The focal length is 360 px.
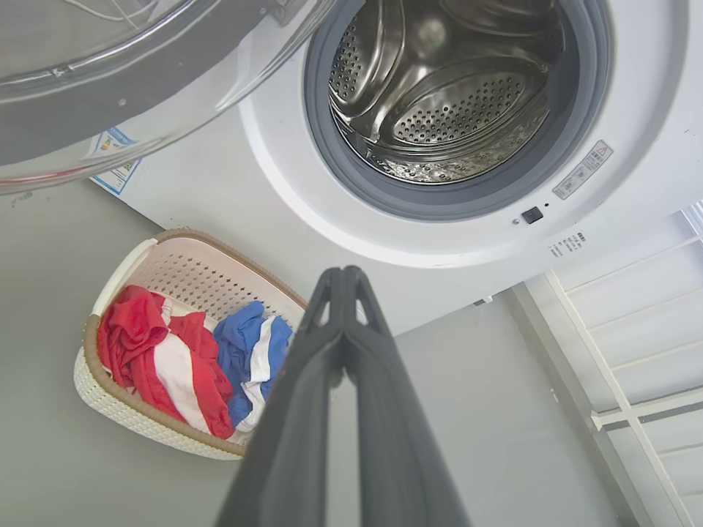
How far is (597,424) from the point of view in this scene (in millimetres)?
1727

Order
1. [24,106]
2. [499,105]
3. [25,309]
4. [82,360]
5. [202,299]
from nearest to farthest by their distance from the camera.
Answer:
[24,106] → [82,360] → [25,309] → [202,299] → [499,105]

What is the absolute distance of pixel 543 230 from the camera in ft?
1.682

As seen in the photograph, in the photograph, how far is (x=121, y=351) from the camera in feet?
1.329

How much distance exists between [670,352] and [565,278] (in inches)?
21.24

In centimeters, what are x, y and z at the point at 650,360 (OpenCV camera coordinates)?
(140.5, 45.8, 163.0)

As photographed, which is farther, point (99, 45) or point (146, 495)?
point (146, 495)

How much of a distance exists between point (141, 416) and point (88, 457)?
11.8cm

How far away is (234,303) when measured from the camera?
1.900ft

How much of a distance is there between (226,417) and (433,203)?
0.402 metres

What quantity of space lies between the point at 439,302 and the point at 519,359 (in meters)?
1.129

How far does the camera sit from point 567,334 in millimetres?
1867

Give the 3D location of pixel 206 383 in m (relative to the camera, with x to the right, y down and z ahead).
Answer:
(-0.170, 0.141, 0.424)

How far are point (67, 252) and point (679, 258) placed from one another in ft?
7.025

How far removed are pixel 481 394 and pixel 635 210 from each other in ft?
2.864

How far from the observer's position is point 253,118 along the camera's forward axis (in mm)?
456

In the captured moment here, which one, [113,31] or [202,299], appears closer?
[113,31]

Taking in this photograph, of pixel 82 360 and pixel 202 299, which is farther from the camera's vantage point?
pixel 202 299

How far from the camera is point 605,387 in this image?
175.1 cm

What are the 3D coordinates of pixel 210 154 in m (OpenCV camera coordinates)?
(-0.191, -0.147, 0.484)

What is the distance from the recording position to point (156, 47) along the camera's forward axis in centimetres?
25.6

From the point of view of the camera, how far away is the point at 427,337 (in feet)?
3.563

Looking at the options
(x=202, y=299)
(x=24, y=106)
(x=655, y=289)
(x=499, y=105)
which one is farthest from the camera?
(x=655, y=289)
